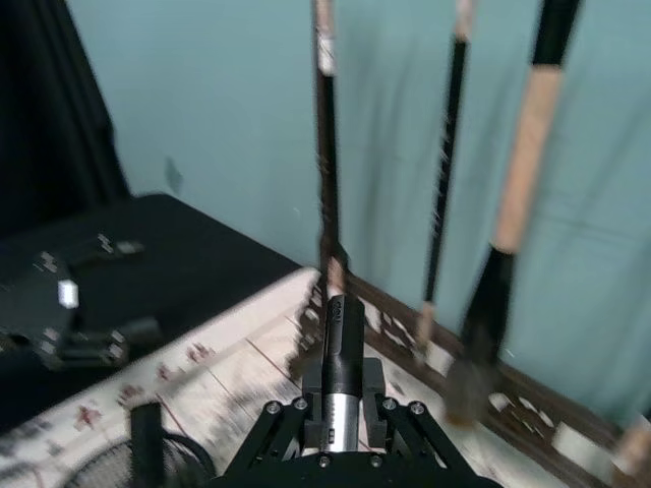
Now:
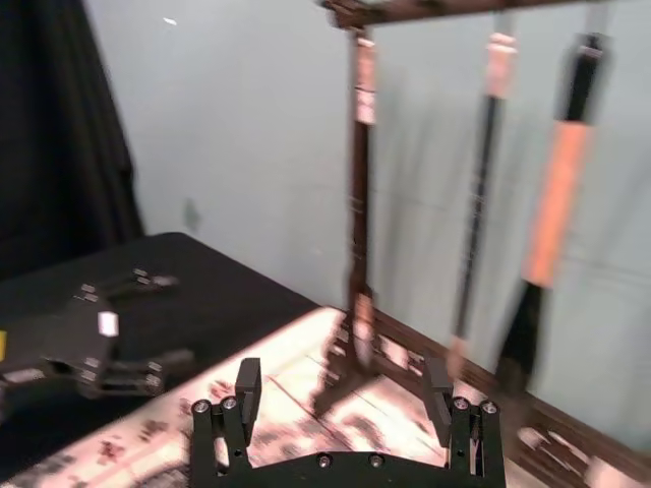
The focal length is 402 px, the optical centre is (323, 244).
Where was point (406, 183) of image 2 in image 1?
[382, 137]
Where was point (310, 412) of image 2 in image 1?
[286, 375]
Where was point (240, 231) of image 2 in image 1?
[219, 190]
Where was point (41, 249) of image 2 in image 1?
[23, 213]
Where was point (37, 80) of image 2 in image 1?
out of view
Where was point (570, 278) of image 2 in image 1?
[550, 236]
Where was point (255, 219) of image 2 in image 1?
[233, 177]
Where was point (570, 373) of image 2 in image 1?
[547, 334]
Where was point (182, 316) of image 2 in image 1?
[163, 279]
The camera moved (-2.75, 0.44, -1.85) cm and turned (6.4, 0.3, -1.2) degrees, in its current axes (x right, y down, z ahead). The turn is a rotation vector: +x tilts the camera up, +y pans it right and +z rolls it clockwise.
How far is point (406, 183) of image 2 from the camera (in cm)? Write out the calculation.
Same point in image 1: (382, 137)
Lens distortion: small
Corrected for the turn = (382, 137) rotated by (-6.4, -0.3, 1.2) degrees = (380, 185)
Shift in x = 380 - 406 = -26 px
Pixels from centre = 380 - 323 = 57 px
Depth = (focal length * move right - pixels from centre * move ahead) / shift = (402 * (-2.75) - 57 * (-1.85)) / (-26) = (-1105.5 - (-105.45)) / (-26) = -1000.05 / (-26) = 38.5 cm
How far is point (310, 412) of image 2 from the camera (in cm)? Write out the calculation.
Same point in image 1: (286, 375)
Lens distortion: small
Corrected for the turn = (286, 375) rotated by (-6.4, -0.3, 1.2) degrees = (279, 426)
Shift in x = 279 - 310 = -31 px
Pixels from centre = 279 - 323 = -44 px
Depth = (focal length * move right - pixels from centre * move ahead) / shift = (402 * (-2.75) - (-44) * (-1.85)) / (-31) = (-1105.5 - 81.4) / (-31) = -1186.9 / (-31) = 38.3 cm
